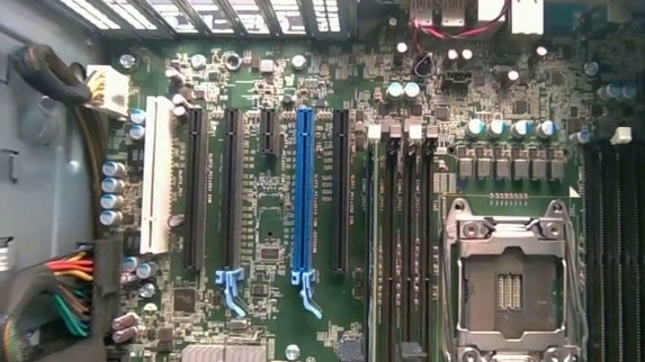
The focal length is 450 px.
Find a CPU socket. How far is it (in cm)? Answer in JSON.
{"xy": [509, 320], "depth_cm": 24.7}
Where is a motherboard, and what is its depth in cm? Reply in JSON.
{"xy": [316, 202], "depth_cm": 25.4}
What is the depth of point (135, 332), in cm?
24.9
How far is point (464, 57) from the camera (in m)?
0.25
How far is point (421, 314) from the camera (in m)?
0.25
